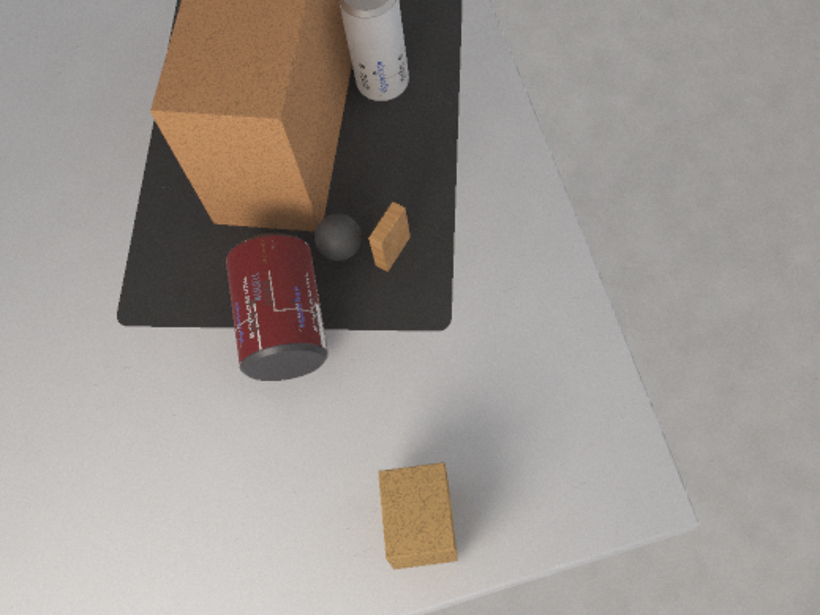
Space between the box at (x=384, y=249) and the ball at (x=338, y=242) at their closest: 1.7 centimetres
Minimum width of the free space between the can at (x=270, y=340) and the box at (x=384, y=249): 5.3 centimetres
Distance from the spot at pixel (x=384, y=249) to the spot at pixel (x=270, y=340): 13.2 centimetres
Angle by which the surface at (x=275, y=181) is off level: 90°
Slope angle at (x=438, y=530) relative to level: 0°
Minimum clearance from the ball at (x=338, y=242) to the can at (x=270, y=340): 0.8 centimetres
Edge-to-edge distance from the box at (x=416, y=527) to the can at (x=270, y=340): 11.4 centimetres
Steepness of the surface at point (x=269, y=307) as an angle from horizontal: 1°
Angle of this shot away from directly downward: 23°
